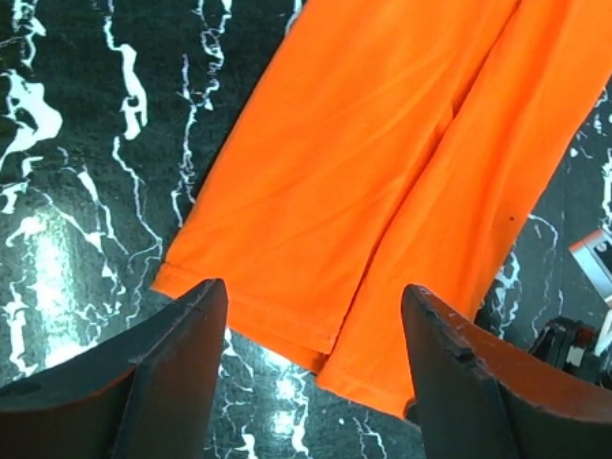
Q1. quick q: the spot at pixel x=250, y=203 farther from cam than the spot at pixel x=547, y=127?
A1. no

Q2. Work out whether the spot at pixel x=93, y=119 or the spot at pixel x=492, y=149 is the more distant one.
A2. spot at pixel x=492, y=149

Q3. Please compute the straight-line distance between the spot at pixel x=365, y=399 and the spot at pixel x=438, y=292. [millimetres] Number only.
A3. 87

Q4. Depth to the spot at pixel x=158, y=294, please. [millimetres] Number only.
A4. 318

